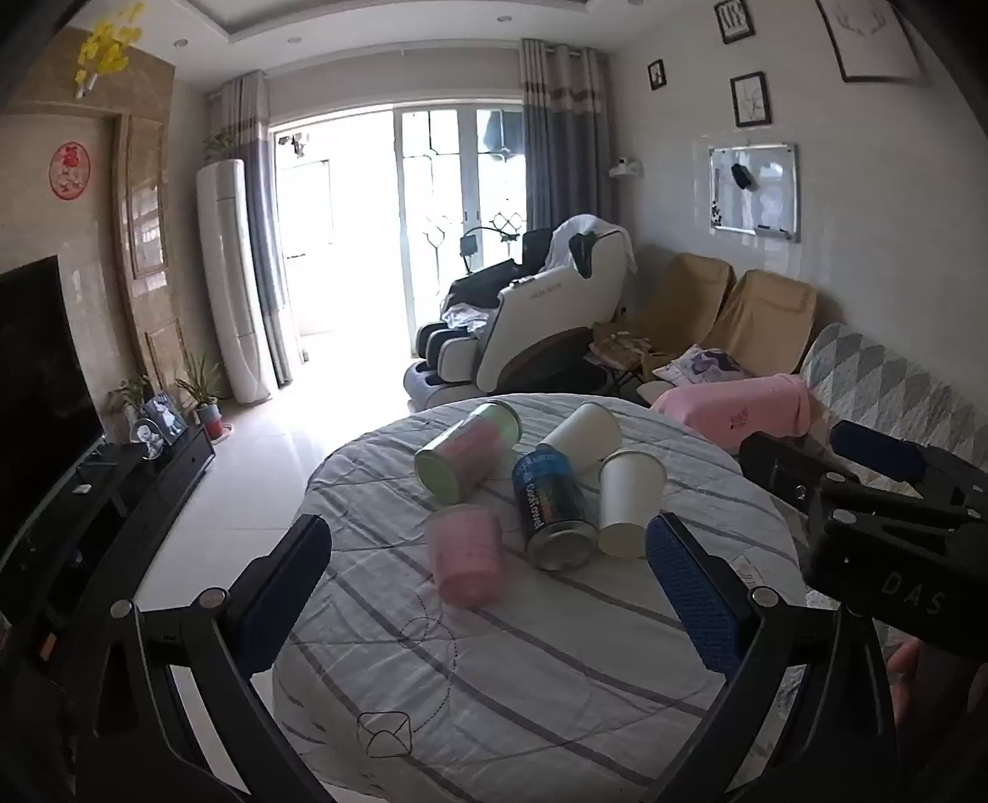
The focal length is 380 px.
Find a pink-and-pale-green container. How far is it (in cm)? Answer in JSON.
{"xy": [468, 458], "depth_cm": 38.8}
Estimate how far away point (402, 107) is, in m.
2.11
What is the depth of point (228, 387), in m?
2.33
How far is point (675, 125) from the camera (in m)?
1.53
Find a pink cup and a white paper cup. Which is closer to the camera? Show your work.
Pink cup: at (467, 553), depth: about 26.8 cm
White paper cup: at (630, 504), depth: about 30.6 cm
Depths: 26.8 < 30.6
Closer to the camera: pink cup
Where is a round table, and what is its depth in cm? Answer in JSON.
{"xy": [556, 711], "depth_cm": 19.0}
